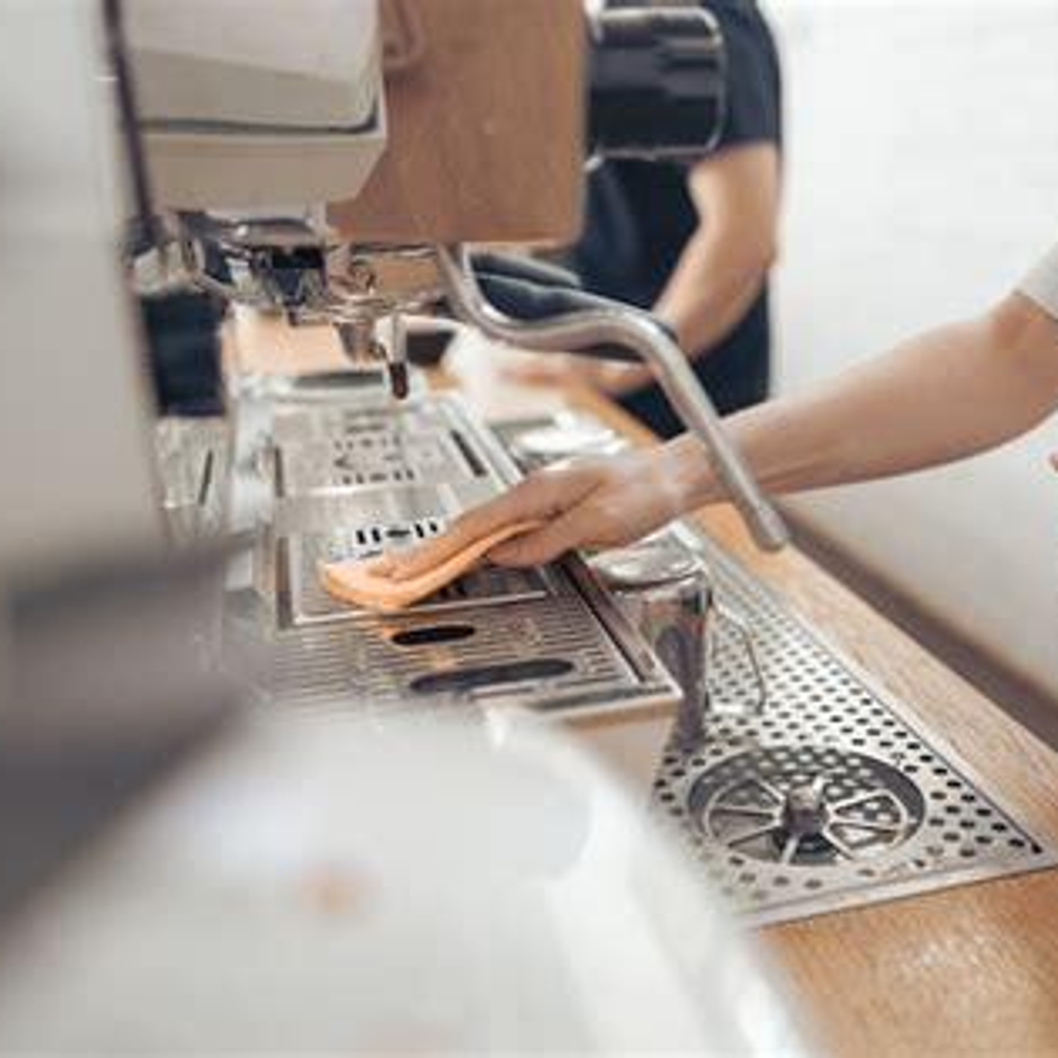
Query: Need depth of pixel (159,760) from the camera. Use cm. Return JSON.
Result: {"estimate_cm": 73.5}
Query: Out of pixel (226,901) and the perforated metal drain cover, which is closer in? Return JSON.
Result: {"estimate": "pixel (226,901)"}
Query: Tell which is farther away: pixel (421,784) or the orange cleaning cloth. Return JSON.
Result: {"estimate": "orange cleaning cloth"}
Query: Would you say the metal lever lies more than 190 centimeters from where the camera is? Return JSON.
Result: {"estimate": false}
